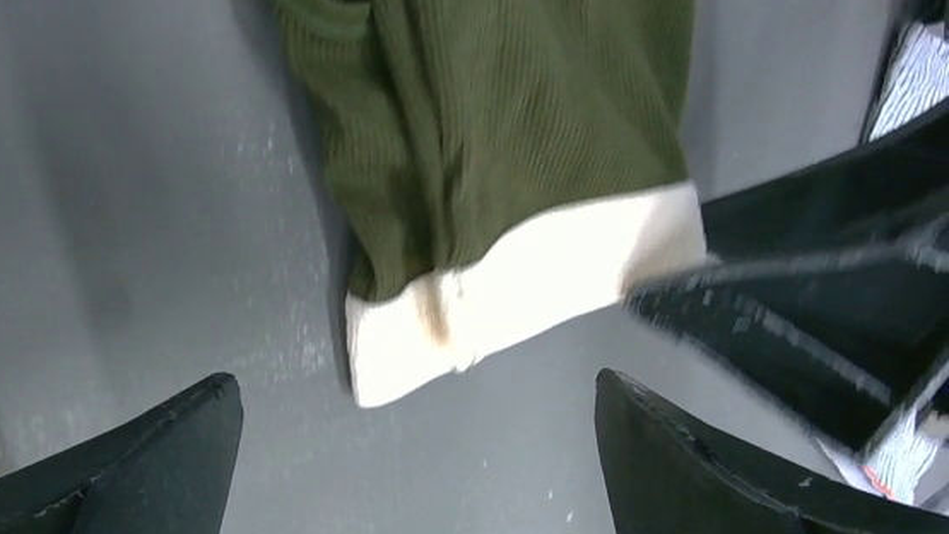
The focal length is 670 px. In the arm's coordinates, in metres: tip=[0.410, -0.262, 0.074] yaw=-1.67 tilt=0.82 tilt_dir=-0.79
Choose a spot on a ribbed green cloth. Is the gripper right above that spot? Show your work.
Ribbed green cloth: pixel (488, 43)
Where the gripper would land: (310, 326)
Offset right in the picture ≈ 0.045 m
Offset up in the picture ≈ 0.078 m
Picture right, in the arm's axes = (cos(yaw), sin(yaw)) = (cos(-1.67), sin(-1.67)) = (-0.099, -0.995)
Picture up, in the arm's axes = (-sin(yaw), cos(yaw)) = (0.995, -0.099)
Move = offset right · picture right + offset up · picture up = 0.045 · (-0.099, -0.995) + 0.078 · (0.995, -0.099) = (0.073, -0.052) m
Target = tip + move = (0.410, -0.262) + (0.073, -0.052) = (0.483, -0.314) m
Length of the move = √(0.073² + (-0.052)²) = 0.090 m
Lined up (within 0.02 m)? 0.090 ≥ 0.02, so no
